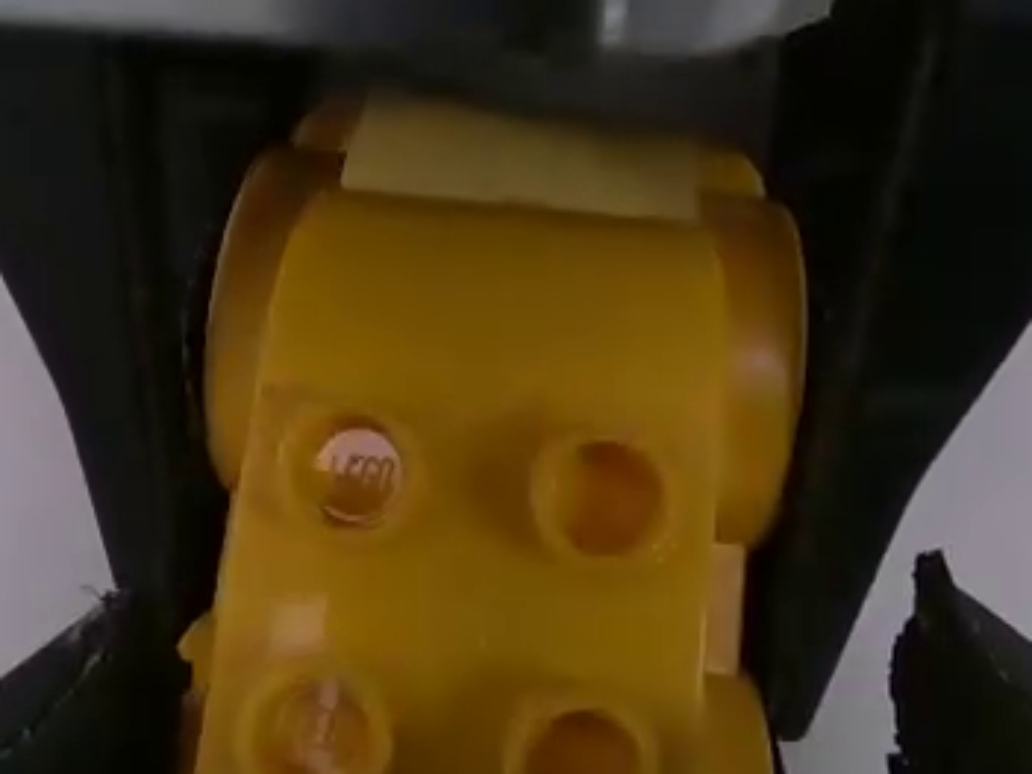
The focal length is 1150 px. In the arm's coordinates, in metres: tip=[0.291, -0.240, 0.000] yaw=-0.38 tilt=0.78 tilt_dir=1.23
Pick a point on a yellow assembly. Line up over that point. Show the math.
Yellow assembly: at (474, 404)
Where the gripper would land: (530, 651)
Gap right in the picture ≈ -0.003 m
Gap up in the picture ≈ 0.017 m
Picture right, in the arm's axes = (cos(yaw), sin(yaw)) = (cos(-0.38), sin(-0.38)) = (0.929, -0.371)
Picture up, in the arm's axes = (-sin(yaw), cos(yaw)) = (0.371, 0.929)
Move = gap right × picture right + gap up × picture up = -0.003 × (0.929, -0.371) + 0.017 × (0.371, 0.929) = (0.004, 0.017) m
Goal = tip + move = (0.291, -0.240) + (0.004, 0.017) = (0.295, -0.223) m
Length of the move = √(0.004² + 0.017²) = 0.017 m
Lined up before moving (within 0.02 m)? 0.017 < 0.02, so yes
